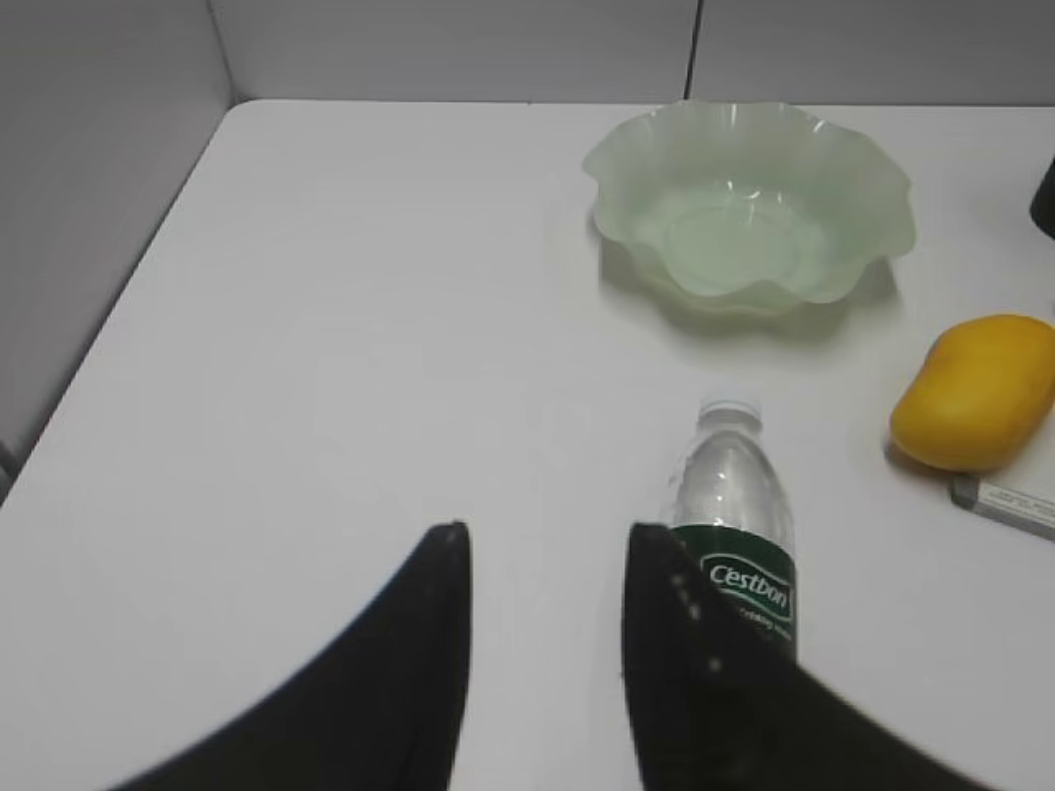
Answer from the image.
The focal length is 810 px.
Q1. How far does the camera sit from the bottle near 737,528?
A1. roughly 35.2 centimeters

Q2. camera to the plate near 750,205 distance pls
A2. roughly 59.2 centimeters

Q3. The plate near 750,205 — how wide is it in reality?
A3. roughly 19.8 centimeters

